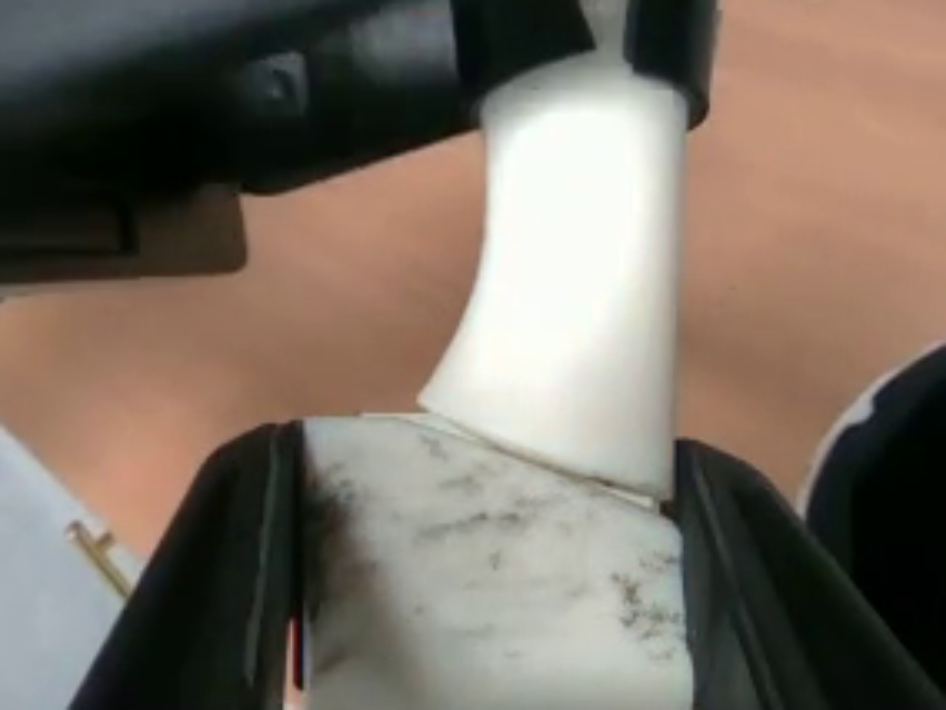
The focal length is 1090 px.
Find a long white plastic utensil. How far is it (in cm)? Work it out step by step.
Location: (574, 205)
Opposite edges: (540, 459), (626, 69)
Apparent size = √((626 - 540)² + (459 - 69)²) = 399 px
Physical size ≈ 4.3 cm
Distance from the camera = focal length × physical size / apparent size = 1090 × 4.3 / 399 = 11.7 cm
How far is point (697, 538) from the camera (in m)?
0.118
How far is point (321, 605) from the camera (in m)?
0.122
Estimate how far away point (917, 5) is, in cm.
64.5
